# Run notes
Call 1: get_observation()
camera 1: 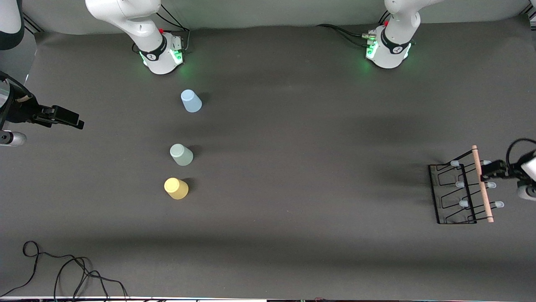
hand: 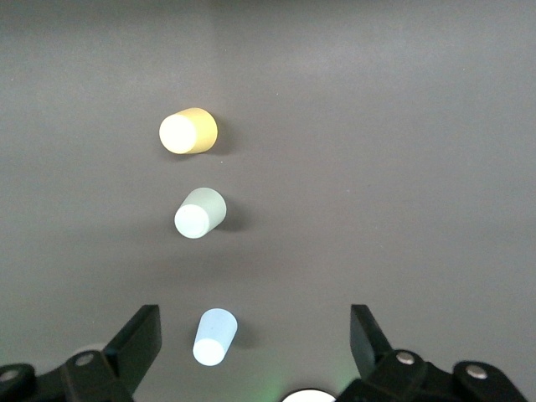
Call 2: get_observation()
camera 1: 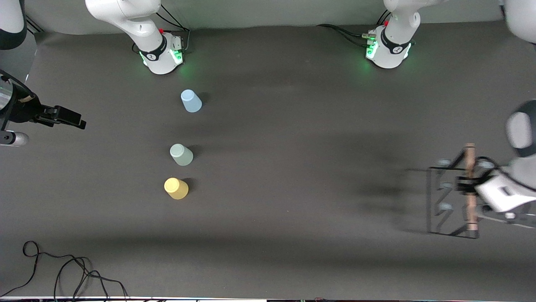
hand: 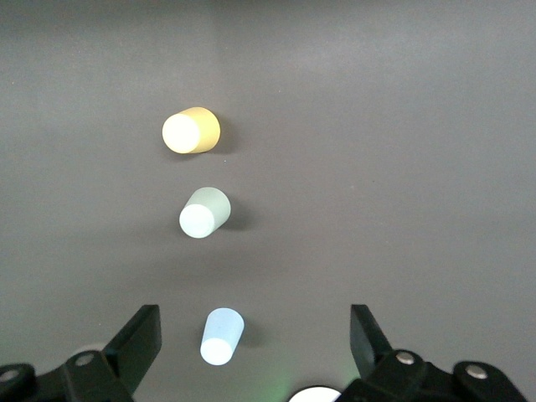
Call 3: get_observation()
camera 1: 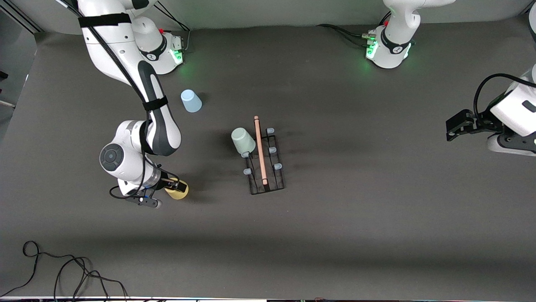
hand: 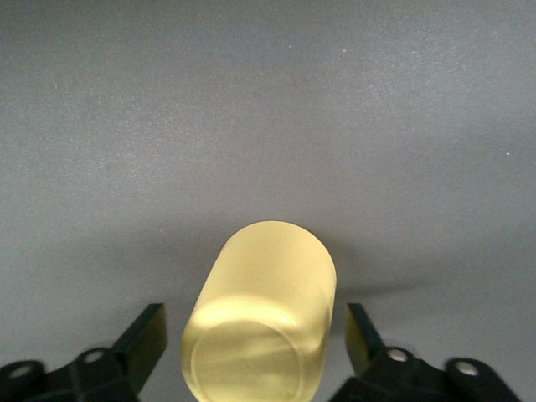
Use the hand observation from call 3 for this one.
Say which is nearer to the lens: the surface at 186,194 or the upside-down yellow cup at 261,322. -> the upside-down yellow cup at 261,322
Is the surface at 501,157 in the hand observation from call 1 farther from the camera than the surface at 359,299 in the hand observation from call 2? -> no
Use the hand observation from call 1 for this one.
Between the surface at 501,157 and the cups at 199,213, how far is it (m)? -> 0.507 meters
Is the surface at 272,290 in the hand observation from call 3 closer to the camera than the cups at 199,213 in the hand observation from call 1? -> yes
